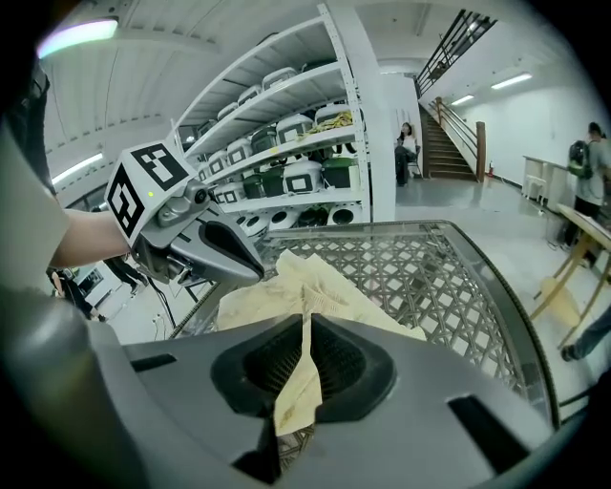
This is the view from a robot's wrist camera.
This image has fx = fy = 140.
Between the spot at pixel (277, 304) and the spot at pixel (292, 201), the greater distance from the camera belongs to the spot at pixel (292, 201).
As far as I can tell, the spot at pixel (374, 294) is 23 cm from the camera.
The vector from the spot at pixel (277, 304) to the spot at pixel (292, 127) has a length of 128 cm.
Between the spot at pixel (345, 134) and the spot at pixel (292, 127), the one more in the foreground is the spot at pixel (345, 134).
Measured in 3D, the distance from the spot at pixel (374, 294) to the spot at pixel (292, 201) is 105 cm.
The spot at pixel (247, 206) lies at a distance from the spot at pixel (375, 243) of about 137 cm.
Along the camera's viewing axis, the spot at pixel (375, 243) is 35 cm out.
